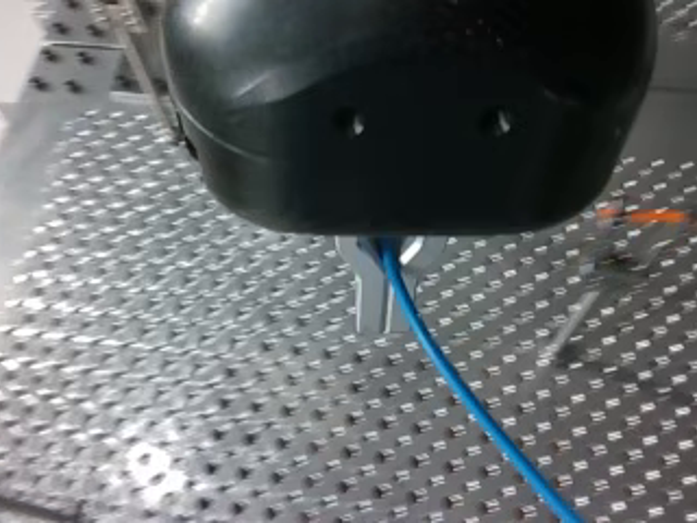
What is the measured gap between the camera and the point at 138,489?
38.6cm

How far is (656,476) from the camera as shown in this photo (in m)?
0.38

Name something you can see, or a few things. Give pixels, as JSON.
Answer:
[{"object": "cable", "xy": [443, 362]}]

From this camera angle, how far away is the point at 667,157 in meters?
0.48

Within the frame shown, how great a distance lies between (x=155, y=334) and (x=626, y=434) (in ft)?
0.97

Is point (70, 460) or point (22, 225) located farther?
point (22, 225)

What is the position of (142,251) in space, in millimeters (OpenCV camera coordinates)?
(-144, -7, 459)

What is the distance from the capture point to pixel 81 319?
1.436 feet

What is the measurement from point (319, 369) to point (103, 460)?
0.14 meters

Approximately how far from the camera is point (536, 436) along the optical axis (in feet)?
1.28

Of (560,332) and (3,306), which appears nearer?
(560,332)

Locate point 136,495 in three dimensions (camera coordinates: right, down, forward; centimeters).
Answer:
(-12.5, 13.8, 38.5)

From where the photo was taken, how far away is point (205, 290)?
44.3 centimetres

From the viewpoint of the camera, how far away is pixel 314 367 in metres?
0.42

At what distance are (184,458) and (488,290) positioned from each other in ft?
0.72

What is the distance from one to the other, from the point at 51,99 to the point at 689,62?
0.50m

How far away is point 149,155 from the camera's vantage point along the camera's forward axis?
49.6 cm
